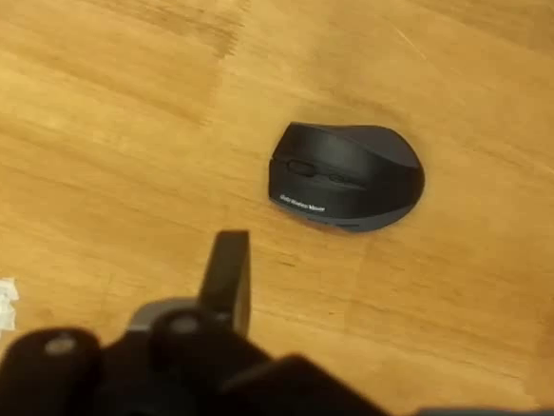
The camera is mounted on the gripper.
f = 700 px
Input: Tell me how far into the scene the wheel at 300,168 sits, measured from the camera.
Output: Around 43.6 cm
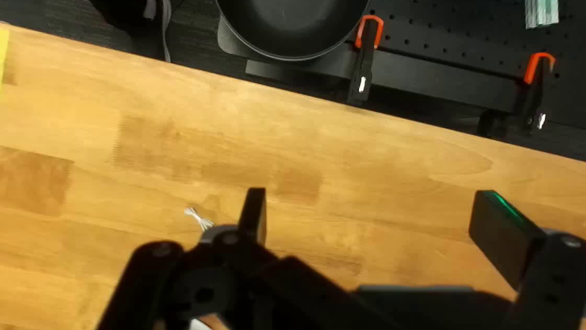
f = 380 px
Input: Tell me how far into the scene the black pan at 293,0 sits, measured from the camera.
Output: Around 56.1 cm
